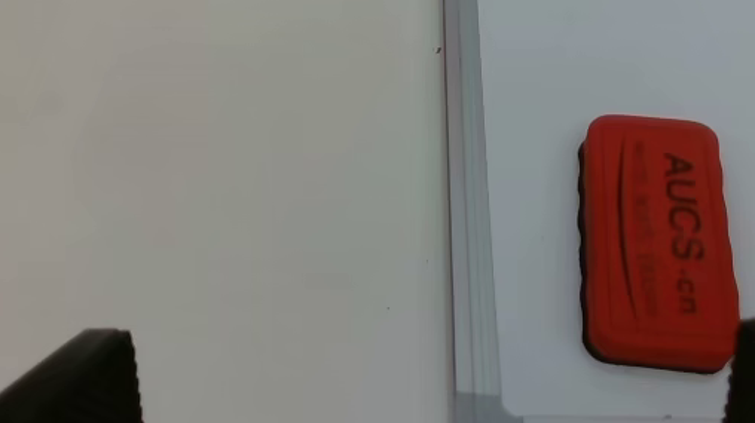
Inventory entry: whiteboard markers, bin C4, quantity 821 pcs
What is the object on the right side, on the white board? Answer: It is a red board eraser with a dark underside.
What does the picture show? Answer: A red eraser marked AUCS lies on a white board with a grey edge, beside a plain pale surface, with dark gripper tips at the lower corners.
What width must the gripper clear to close on the eraser at (663, 241)? In millimetres, please. Answer: 60
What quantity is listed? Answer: 821 pcs
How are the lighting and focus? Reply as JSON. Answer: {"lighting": "bright", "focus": "slightly soft"}
